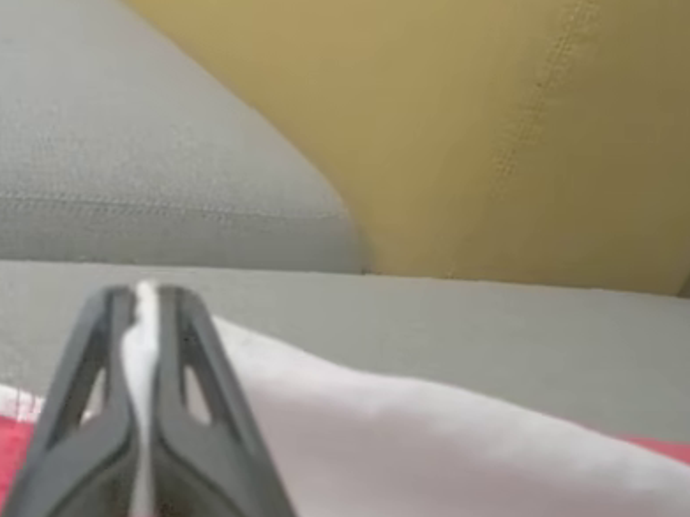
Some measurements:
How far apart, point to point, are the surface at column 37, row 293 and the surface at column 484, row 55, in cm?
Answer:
45.1 cm.
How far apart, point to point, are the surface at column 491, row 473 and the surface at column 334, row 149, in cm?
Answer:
72.1 cm.
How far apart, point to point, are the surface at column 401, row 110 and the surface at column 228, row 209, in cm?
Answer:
20.5 cm.
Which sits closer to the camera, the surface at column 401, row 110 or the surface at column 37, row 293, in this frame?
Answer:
The surface at column 37, row 293.
